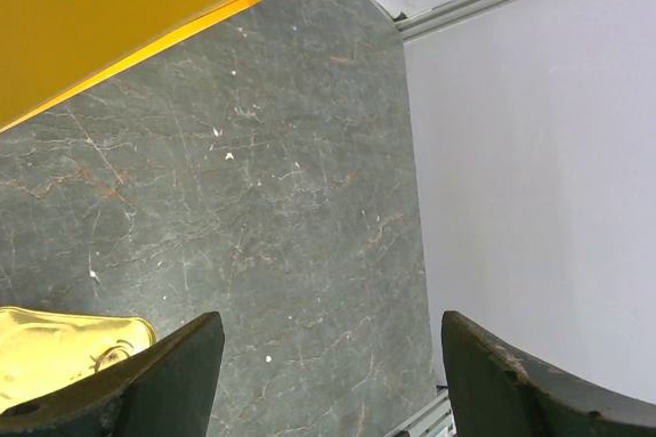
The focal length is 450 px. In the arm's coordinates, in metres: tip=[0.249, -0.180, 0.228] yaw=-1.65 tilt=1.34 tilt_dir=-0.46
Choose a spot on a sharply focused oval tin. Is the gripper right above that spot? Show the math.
Sharply focused oval tin: at (26, 353)
Spot straight below the gripper: (64, 339)
Gap right in the image ≈ -0.017 m
Gap up in the image ≈ -0.007 m
Image right, in the arm's axes = (cos(yaw), sin(yaw)) = (cos(-1.65), sin(-1.65)) = (-0.079, -0.997)
Image up, in the arm's axes = (-sin(yaw), cos(yaw)) = (0.997, -0.079)
Move = gap right · image right + gap up · image up = -0.017 · (-0.079, -0.997) + (-0.007) · (0.997, -0.079) = (-0.006, 0.018) m
New position = tip + move = (0.249, -0.180) + (-0.006, 0.018) = (0.243, -0.162) m
Length of the move = √((-0.006)² + 0.018²) = 0.019 m
Lined up (within 0.02 m)? 0.019 < 0.02, so yes
